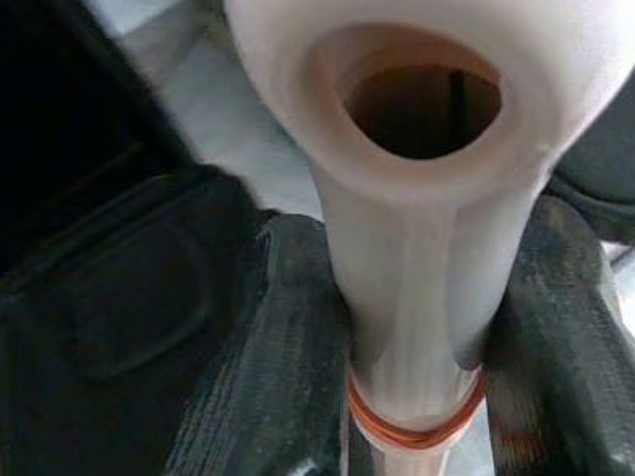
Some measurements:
Question: Give the depth of pixel x=308, y=400 relative to the camera. (in inches) Return JSON.
Answer: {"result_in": 2.5}

Question: Roughly how far is pixel x=269, y=399 from pixel x=302, y=221 in the actual scene in inches? Return JSON.
Answer: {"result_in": 1.3}

Question: Estimate depth: pixel x=302, y=221. (in inches) Return JSON.
Answer: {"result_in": 3.5}

Question: Depth reading at pixel x=488, y=391 in inches? Return JSON.
Answer: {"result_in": 3.3}

Question: Does the gap between the lens and pixel x=605, y=263 exceed 6 inches? Return JSON.
Answer: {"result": false}

Question: How far apart, point to point, are pixel x=308, y=400 and pixel x=130, y=93 in inches? Return JSON.
Answer: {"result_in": 31.9}

